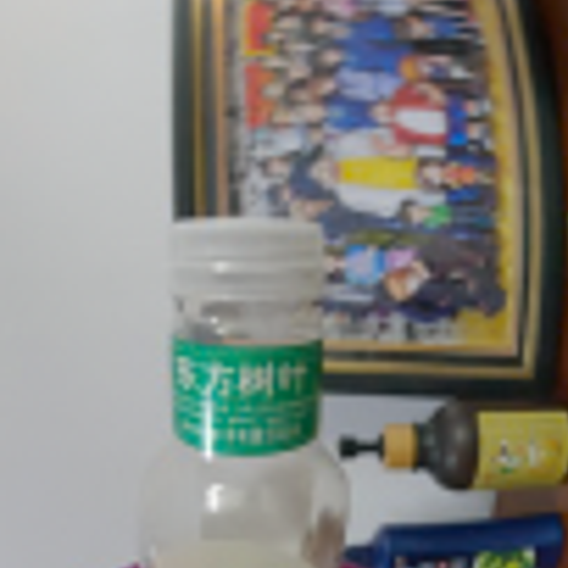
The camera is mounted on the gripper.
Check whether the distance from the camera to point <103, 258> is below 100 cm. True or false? true
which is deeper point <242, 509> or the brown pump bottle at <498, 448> brown pump bottle at <498, 448>
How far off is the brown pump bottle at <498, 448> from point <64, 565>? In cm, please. 55.8
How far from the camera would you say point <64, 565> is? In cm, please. 52.1
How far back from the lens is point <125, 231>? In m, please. 0.490
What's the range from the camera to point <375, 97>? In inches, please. 15.7
